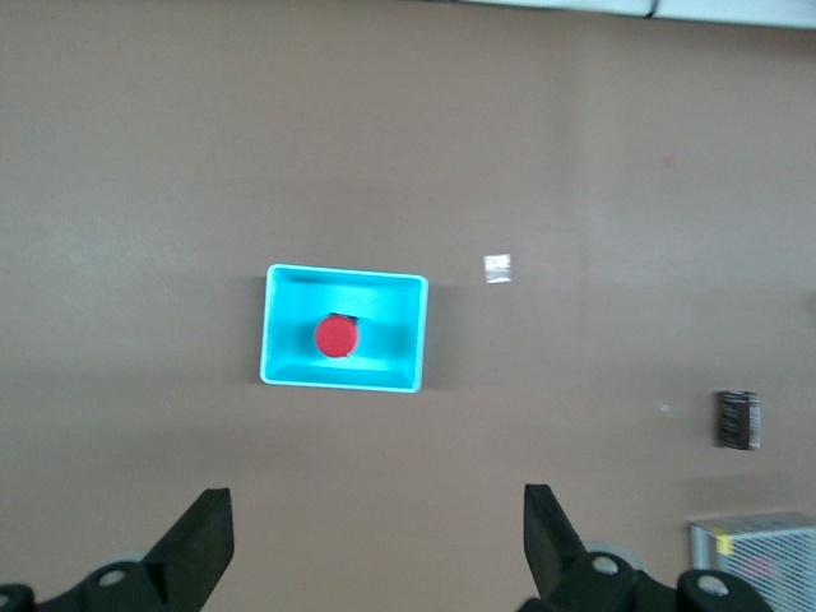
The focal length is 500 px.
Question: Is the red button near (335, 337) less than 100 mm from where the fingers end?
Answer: No

